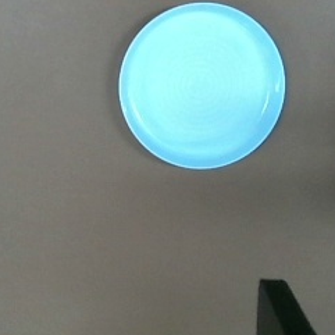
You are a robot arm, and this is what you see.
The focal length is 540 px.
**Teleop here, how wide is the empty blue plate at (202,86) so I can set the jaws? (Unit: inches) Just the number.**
7.4

